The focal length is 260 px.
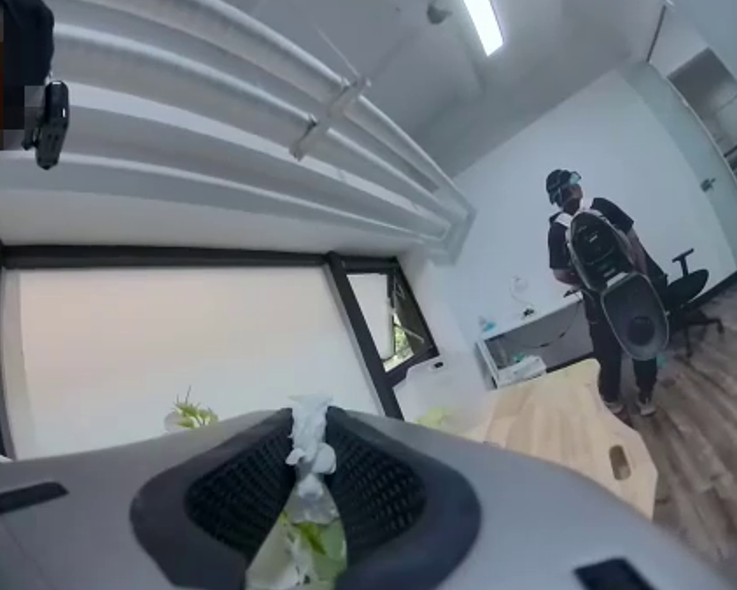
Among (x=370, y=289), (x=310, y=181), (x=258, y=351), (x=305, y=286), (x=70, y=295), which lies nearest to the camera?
(x=70, y=295)

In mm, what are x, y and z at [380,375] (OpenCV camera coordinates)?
(78, 472, 1542)

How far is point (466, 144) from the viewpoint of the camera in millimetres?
2719

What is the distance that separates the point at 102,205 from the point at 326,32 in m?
1.88

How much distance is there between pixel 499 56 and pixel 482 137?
94.8 cm

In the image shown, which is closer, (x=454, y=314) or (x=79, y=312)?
(x=79, y=312)

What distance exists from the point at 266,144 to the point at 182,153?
0.35 metres

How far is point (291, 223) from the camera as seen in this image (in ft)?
3.64

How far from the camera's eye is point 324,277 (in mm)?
1643

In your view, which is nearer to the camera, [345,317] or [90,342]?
[90,342]

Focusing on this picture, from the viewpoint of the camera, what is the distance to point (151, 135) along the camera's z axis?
0.59 m

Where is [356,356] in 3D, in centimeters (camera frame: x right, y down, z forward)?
(-6.9, 37.0, 158.6)

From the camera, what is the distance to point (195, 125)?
0.68 m

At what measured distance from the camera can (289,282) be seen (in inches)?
55.09

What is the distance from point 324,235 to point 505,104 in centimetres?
266.7

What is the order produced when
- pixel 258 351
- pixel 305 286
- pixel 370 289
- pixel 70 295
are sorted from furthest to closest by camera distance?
pixel 370 289, pixel 305 286, pixel 258 351, pixel 70 295

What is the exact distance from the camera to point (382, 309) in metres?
2.21

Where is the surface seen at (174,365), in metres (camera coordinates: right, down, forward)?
(-0.687, 0.268, 0.779)

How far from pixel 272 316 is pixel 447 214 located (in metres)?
1.99

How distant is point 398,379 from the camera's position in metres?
1.68

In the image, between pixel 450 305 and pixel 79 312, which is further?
pixel 450 305

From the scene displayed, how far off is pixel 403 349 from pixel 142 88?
7.555 feet

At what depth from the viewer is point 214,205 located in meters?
0.77
